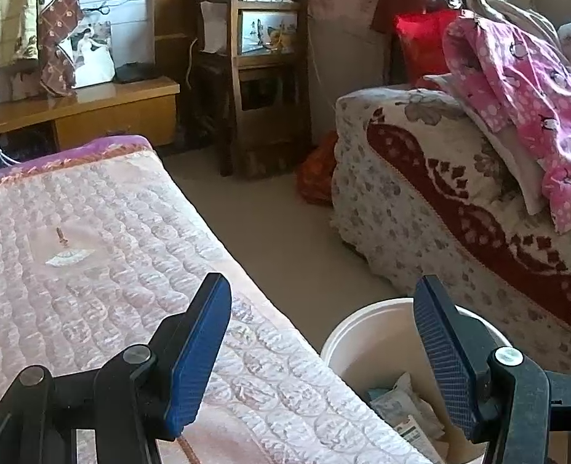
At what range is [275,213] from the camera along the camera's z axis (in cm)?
139.2

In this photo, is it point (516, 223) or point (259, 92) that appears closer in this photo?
point (516, 223)

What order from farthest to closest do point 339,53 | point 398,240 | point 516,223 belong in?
1. point 339,53
2. point 398,240
3. point 516,223

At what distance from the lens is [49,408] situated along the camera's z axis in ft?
0.21

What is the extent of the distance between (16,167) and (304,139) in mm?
1213

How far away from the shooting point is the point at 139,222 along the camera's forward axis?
0.52 metres

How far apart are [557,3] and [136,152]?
1.57 meters

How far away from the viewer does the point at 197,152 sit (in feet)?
5.97

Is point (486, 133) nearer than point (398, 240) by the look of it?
Yes

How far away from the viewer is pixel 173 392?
0.07 meters

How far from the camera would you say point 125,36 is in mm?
1480

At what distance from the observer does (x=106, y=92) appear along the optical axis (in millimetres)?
1364

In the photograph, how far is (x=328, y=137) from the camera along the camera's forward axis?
149.8cm

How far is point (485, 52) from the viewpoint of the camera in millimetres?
624

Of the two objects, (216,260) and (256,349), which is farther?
(216,260)

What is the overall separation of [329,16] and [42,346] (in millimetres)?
1674

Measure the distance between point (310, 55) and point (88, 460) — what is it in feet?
5.39

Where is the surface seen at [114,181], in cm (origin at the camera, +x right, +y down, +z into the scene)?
(-30.5, -8.2, 61.8)

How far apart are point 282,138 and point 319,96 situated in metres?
0.26

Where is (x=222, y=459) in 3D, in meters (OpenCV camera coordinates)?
(-0.051, 0.173, 0.247)

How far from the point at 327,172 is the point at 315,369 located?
1122 mm

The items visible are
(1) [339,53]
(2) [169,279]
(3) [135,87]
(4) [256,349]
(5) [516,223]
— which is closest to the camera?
(4) [256,349]

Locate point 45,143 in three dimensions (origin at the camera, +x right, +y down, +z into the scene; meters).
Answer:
(-0.983, -0.327, 1.284)
